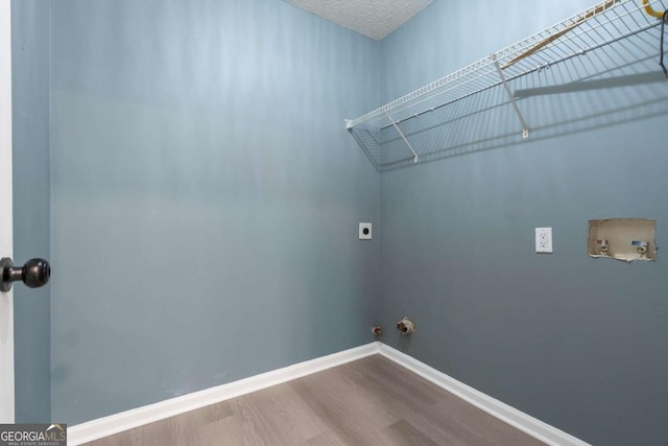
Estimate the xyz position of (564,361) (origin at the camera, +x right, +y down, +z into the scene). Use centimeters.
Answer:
(104, 63, 123)

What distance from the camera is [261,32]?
1.74 m

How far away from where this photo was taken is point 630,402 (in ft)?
3.49

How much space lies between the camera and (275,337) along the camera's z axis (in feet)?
5.83

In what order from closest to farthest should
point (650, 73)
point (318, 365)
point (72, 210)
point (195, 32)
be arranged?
point (650, 73) < point (72, 210) < point (195, 32) < point (318, 365)

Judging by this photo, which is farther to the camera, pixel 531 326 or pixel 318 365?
pixel 318 365

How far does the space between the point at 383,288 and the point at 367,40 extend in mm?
1989

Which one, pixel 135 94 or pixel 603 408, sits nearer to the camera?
pixel 603 408

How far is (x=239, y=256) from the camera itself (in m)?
1.66

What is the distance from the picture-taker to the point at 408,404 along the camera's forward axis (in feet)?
5.08

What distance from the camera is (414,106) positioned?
1930mm

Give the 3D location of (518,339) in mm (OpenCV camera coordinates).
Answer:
(934, 593, 1390)

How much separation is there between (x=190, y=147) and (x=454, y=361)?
1.99m

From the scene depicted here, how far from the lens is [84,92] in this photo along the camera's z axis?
4.25 ft

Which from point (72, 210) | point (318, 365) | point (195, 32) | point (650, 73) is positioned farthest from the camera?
point (318, 365)

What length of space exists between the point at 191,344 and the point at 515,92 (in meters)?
2.19

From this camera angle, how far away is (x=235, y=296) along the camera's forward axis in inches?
65.0

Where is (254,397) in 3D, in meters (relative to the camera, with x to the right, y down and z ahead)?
(-0.47, 1.03, 1.62)

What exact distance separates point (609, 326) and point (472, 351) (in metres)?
0.65

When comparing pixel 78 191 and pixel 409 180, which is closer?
pixel 78 191

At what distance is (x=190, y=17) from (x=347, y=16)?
1040 mm

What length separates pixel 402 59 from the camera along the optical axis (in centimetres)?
204

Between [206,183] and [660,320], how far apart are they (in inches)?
82.1
